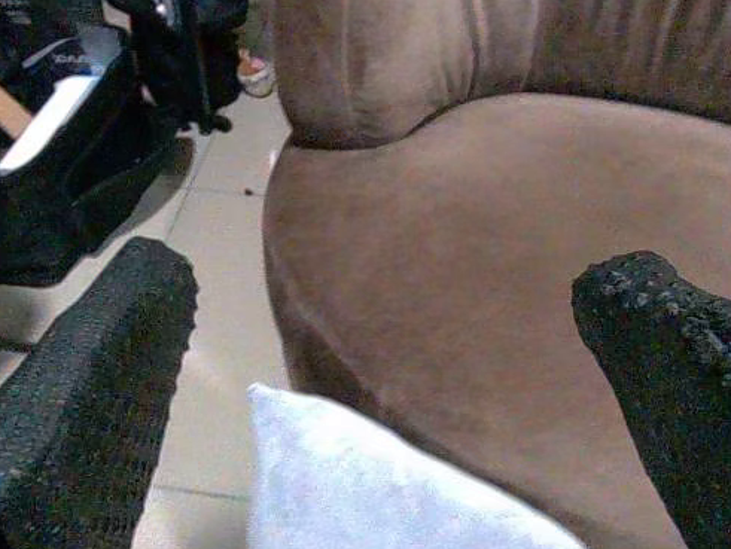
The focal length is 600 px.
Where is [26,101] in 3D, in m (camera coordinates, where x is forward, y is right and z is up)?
(1.139, -0.676, 0.343)

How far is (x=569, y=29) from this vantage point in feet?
2.223

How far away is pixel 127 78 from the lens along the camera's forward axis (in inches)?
40.53

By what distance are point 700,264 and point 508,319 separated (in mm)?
189

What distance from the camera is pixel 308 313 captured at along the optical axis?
1.680 ft

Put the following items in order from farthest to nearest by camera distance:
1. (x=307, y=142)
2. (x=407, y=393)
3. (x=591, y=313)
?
(x=307, y=142) → (x=407, y=393) → (x=591, y=313)

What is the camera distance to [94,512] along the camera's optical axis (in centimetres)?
6.6

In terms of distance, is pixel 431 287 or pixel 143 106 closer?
pixel 431 287

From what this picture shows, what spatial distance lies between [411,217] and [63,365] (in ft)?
1.619

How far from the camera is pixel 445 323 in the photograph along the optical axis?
0.477 metres

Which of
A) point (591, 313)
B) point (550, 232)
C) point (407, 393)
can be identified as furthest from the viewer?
point (550, 232)

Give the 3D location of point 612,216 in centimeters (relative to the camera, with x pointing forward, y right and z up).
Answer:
(55.6, 22.8, 5.4)

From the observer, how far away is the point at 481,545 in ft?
1.382

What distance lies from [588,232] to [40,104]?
3.574 feet

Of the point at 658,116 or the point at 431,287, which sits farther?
the point at 658,116

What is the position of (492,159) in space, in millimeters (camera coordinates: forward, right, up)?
(612, 129, 118)

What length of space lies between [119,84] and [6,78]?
310 millimetres

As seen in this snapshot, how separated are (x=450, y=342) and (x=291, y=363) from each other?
0.182m

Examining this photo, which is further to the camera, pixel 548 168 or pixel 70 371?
pixel 548 168

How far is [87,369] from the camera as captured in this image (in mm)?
66

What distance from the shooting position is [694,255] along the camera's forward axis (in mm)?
531

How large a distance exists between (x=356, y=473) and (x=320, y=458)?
28 millimetres

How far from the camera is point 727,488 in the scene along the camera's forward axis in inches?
2.88
